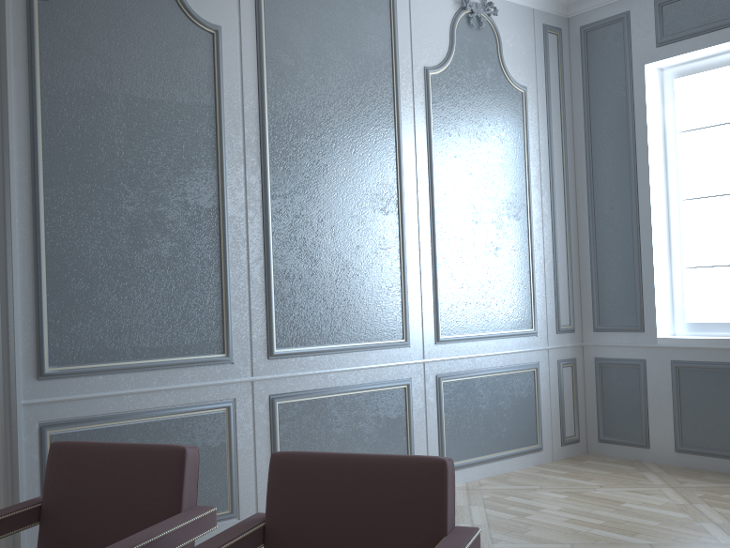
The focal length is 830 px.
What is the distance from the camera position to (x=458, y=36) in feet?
14.8

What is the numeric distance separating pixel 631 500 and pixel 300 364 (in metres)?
1.68

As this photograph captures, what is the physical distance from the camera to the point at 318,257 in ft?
12.6

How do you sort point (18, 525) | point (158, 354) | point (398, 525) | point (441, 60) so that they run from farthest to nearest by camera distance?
point (441, 60) → point (158, 354) → point (18, 525) → point (398, 525)

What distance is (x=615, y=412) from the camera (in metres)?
4.93

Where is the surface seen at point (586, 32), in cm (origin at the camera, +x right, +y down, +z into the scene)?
(133, -145, 506)

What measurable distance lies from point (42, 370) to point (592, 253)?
10.8 ft

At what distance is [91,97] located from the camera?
318 centimetres

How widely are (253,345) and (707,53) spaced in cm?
297

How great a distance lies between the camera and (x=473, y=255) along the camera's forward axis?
452cm

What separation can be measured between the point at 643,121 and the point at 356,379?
227 centimetres

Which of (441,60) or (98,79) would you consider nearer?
(98,79)

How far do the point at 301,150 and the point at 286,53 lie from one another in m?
0.45

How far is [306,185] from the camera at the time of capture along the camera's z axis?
3819mm

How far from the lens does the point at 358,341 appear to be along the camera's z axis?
3.97m

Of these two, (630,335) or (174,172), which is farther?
(630,335)

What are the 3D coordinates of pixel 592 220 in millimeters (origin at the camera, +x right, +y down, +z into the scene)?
(1362, -317, 5032)

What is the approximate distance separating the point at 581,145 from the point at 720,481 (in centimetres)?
207

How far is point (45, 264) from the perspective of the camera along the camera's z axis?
9.94 ft

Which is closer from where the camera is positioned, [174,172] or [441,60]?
[174,172]

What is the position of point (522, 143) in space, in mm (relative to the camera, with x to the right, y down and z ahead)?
(903, -753, 4824)

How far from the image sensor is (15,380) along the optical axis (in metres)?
2.94

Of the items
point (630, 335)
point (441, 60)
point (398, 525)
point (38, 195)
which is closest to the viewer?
point (398, 525)
